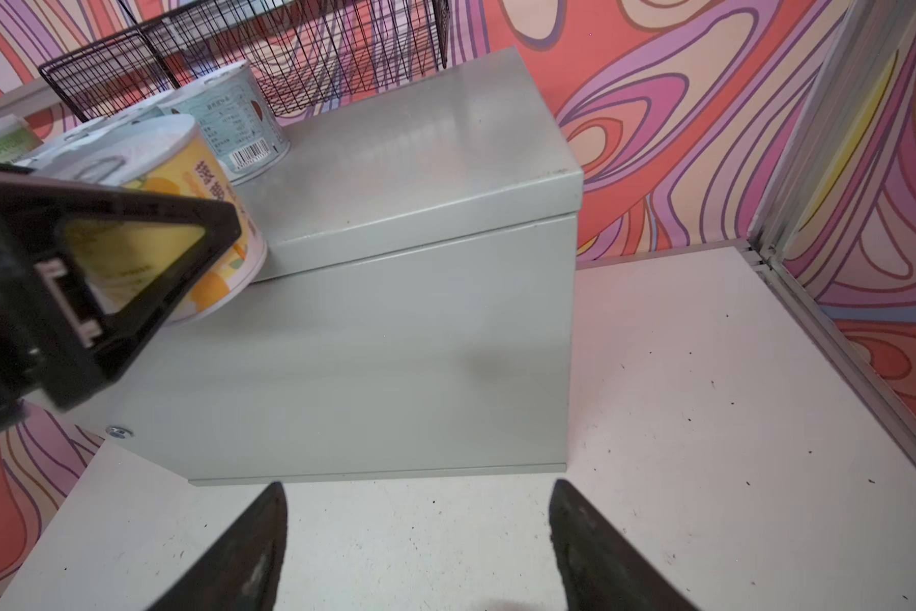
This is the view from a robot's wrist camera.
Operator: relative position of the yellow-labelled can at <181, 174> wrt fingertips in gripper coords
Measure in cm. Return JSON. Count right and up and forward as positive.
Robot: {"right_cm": -9.9, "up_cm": 6.7, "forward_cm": 9.8}
